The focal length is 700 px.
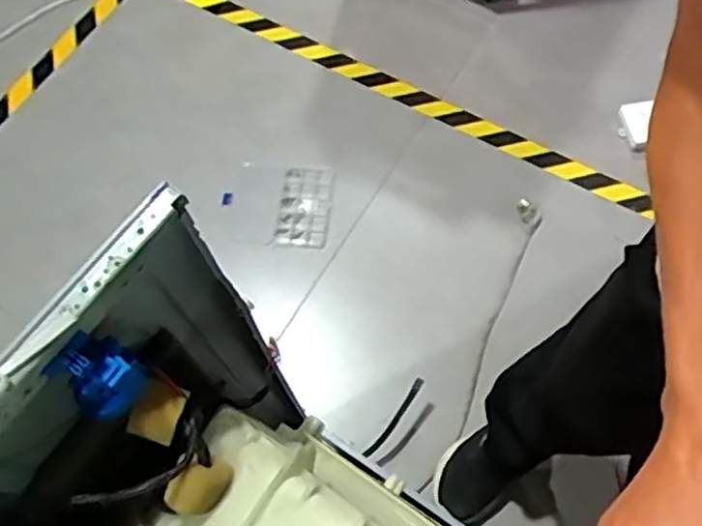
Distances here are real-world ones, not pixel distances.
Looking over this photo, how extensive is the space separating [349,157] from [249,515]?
3.332 ft

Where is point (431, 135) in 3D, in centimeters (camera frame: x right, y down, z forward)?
(16.4, -25.8, 141.4)

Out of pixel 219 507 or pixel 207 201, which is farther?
pixel 207 201

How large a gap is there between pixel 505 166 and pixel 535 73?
8.45 inches

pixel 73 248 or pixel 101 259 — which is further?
pixel 73 248

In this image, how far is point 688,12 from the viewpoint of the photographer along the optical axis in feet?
1.138

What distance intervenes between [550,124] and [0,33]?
1.245 metres

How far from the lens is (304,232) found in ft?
4.396

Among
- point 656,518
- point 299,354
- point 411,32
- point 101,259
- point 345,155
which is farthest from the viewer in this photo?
point 411,32

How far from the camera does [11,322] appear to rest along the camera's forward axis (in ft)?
4.546

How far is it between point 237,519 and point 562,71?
4.074 ft

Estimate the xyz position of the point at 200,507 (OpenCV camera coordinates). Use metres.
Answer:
(-0.101, 0.164, 0.475)

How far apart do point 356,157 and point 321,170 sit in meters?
0.075

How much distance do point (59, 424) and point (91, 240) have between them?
3.423 ft

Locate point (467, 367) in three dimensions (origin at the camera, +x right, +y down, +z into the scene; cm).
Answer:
(20.1, 18.0, 120.0)

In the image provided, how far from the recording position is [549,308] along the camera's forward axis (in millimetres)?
1222

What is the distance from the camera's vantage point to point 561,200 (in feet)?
4.641

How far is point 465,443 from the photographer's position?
1.123 metres

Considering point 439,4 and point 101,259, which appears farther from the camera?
point 439,4

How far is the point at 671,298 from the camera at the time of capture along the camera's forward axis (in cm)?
36.6

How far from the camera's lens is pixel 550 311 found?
1216 mm

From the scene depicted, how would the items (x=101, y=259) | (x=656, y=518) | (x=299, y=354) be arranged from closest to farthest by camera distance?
(x=656, y=518) → (x=101, y=259) → (x=299, y=354)

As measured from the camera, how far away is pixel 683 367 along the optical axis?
0.355 meters
